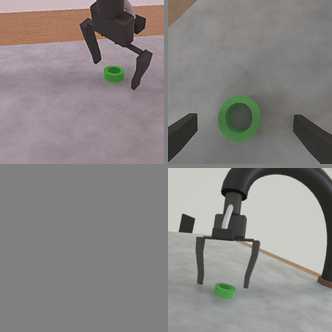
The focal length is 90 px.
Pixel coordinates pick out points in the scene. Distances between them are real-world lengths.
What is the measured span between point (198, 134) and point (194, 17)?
23.6cm

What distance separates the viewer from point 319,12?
153 mm

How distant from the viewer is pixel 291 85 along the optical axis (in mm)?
125

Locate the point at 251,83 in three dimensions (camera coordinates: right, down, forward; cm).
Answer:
(0.2, 0.3, 13.5)

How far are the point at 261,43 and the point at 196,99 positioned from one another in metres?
0.135

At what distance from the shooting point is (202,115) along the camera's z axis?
132mm

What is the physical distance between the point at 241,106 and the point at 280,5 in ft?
0.639

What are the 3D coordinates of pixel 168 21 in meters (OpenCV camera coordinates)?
(-1.587, -1.177, 1.778)

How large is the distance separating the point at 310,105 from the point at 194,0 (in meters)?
2.700

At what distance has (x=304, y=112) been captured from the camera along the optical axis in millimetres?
113

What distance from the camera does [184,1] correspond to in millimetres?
1895

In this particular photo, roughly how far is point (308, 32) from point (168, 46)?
26.2 centimetres

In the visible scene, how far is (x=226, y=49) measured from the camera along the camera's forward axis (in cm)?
16.2

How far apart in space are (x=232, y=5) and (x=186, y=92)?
0.195m

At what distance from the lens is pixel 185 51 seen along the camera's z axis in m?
0.176

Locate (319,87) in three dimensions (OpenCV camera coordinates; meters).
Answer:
(0.088, 0.007, 0.119)

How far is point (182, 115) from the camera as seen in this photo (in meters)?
0.138

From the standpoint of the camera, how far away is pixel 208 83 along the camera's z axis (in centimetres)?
14.7
